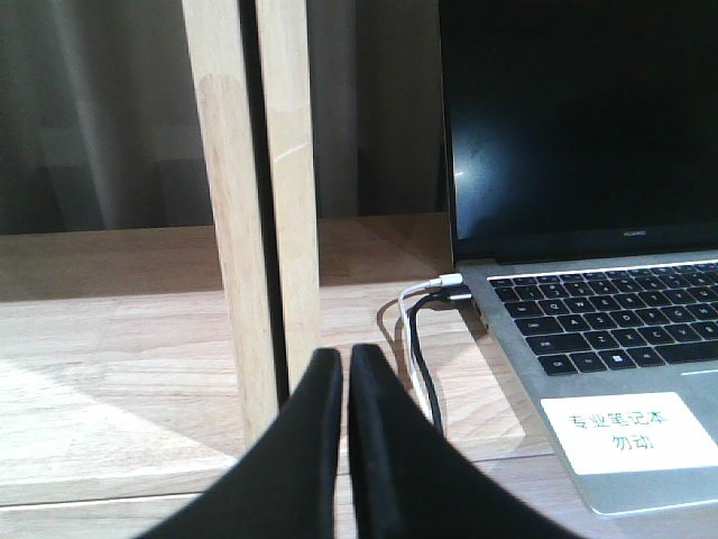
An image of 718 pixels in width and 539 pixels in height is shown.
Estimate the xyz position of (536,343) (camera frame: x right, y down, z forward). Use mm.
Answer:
(121, 62, 356)

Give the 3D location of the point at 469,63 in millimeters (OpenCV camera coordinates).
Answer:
(95, -142, 434)

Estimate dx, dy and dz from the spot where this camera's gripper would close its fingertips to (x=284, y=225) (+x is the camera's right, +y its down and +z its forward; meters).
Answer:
(-0.027, -0.039, 0.113)

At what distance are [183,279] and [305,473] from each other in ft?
1.34

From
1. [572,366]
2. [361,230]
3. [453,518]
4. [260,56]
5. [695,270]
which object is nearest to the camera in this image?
[453,518]

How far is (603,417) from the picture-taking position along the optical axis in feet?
0.99

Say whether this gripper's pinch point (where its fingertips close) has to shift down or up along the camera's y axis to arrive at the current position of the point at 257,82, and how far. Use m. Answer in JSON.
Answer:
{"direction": "up", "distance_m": 0.093}

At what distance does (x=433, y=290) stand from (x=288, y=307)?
7.99 inches

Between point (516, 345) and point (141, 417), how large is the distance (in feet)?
0.76

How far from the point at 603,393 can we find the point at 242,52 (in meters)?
0.27

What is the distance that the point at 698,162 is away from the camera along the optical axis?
1.513 feet

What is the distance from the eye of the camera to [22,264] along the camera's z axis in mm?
485

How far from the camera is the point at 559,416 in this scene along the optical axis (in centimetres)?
30.3

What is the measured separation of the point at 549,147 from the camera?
17.55 inches

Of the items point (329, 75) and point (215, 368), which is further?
point (329, 75)

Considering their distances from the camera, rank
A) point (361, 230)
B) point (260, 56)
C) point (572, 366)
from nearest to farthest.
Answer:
point (260, 56), point (572, 366), point (361, 230)

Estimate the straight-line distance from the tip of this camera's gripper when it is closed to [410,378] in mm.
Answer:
226

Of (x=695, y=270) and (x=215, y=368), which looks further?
(x=695, y=270)

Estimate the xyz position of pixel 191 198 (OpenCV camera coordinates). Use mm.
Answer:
(-184, -56, 653)

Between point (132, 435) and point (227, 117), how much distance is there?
19.7cm

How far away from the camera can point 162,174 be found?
63.2 cm

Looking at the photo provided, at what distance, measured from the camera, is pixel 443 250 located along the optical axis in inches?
19.49

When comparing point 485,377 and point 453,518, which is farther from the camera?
point 485,377

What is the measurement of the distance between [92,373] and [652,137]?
452 mm

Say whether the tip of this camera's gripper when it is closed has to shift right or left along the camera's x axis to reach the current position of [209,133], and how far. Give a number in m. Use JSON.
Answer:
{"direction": "left", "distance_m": 0.052}

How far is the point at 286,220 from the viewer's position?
23.3cm

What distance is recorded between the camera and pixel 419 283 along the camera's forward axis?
446 mm
